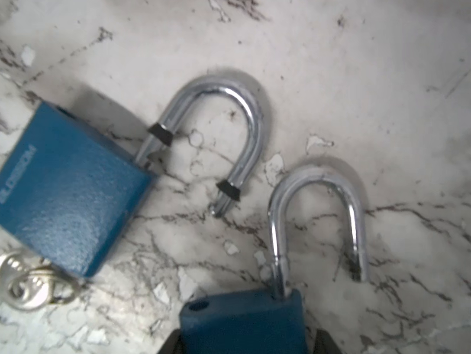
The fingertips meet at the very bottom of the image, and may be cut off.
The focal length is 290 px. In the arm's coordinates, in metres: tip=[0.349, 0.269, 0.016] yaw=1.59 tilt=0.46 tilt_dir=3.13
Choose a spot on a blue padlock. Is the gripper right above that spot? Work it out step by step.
Blue padlock: pixel (242, 330)
Spot straight below the gripper: (251, 348)
Offset right in the image ≈ -0.003 m
Offset up in the image ≈ 0.010 m
Image right, in the arm's axes = (cos(yaw), sin(yaw)) = (cos(1.59), sin(1.59)) = (-0.019, 1.000)
Image up, in the arm's axes = (-sin(yaw), cos(yaw)) = (-1.000, -0.019)
Move = offset right × image right + offset up × image up = -0.003 × (-0.019, 1.000) + 0.010 × (-1.000, -0.019) = (-0.010, -0.003) m
New position = tip + move = (0.349, 0.269) + (-0.010, -0.003) = (0.339, 0.266) m
Length of the move = √((-0.010)² + (-0.003)²) = 0.010 m
Lined up (within 0.02 m)? 0.010 < 0.02, so yes
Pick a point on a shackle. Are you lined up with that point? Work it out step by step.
Shackle: pixel (210, 85)
Spot straight below the gripper: (251, 348)
Offset right in the image ≈ -0.011 m
Offset up in the image ≈ 0.078 m
Image right, in the arm's axes = (cos(yaw), sin(yaw)) = (cos(1.59), sin(1.59)) = (-0.019, 1.000)
Image up, in the arm's axes = (-sin(yaw), cos(yaw)) = (-1.000, -0.019)
Move = offset right × image right + offset up × image up = -0.011 × (-0.019, 1.000) + 0.078 × (-1.000, -0.019) = (-0.078, -0.012) m
New position = tip + move = (0.349, 0.269) + (-0.078, -0.012) = (0.271, 0.257) m
Length of the move = √((-0.078)² + (-0.012)²) = 0.079 m
Lined up (within 0.02 m)? 0.079 ≥ 0.02, so no
